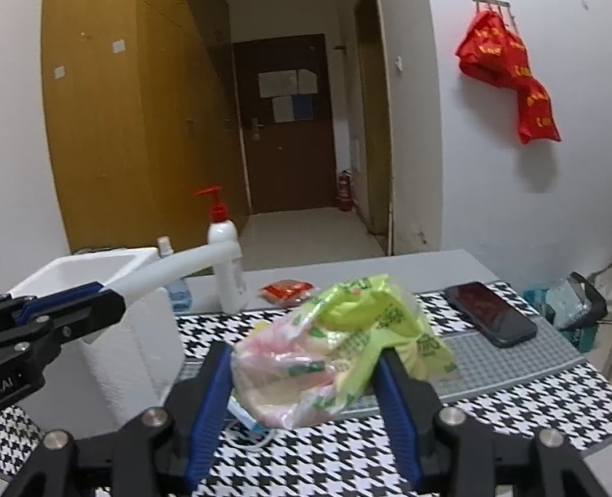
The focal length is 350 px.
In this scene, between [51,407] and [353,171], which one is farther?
[353,171]

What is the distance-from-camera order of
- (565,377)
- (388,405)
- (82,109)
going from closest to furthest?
(388,405) < (565,377) < (82,109)

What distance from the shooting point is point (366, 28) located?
2.464m

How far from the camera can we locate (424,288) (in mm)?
570

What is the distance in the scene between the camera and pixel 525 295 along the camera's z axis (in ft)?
5.116

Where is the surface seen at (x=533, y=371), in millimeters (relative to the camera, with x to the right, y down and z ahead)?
(276, 146, 340)

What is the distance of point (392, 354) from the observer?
0.350ft

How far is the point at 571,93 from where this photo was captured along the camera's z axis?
1230 millimetres

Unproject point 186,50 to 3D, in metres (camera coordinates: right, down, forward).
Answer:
(-0.780, -1.317, 1.954)

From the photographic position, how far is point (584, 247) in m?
1.503

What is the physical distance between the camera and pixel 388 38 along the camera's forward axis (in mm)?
1792

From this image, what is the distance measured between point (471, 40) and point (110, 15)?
159.3 centimetres

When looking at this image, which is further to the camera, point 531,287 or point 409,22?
point 531,287

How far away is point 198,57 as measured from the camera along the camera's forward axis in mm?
2223

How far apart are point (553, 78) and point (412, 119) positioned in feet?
2.593

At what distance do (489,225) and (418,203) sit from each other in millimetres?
418

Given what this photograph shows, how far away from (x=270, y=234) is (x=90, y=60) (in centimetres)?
238.5

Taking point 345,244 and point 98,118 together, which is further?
point 345,244

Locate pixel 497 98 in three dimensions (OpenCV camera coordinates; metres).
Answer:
(0.831, -0.660, 1.262)

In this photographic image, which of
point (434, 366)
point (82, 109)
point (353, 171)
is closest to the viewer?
point (434, 366)

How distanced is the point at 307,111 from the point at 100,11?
2.811 metres

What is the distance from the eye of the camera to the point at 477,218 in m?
1.448

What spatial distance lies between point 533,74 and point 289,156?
3.001m
